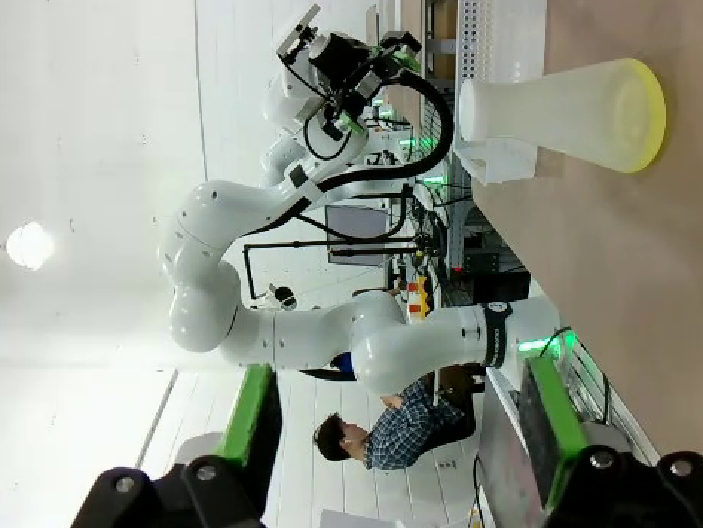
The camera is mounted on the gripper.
### Can you tell if the point at (23, 323) is closer to the camera than the point at (361, 500)? Answer yes or no.
No.

### Given the point at (575, 176) and the point at (440, 463), return the one farther from the camera. Tell me briefly.
The point at (440, 463) is farther.

### Nearer to camera: the point at (439, 188), or the point at (208, 313)? Tell me briefly.
It's the point at (208, 313).

### Give the 3D distance separating the point at (208, 313) and the point at (439, 188). Tell me briefly.
About 1.27 m, straight-line.

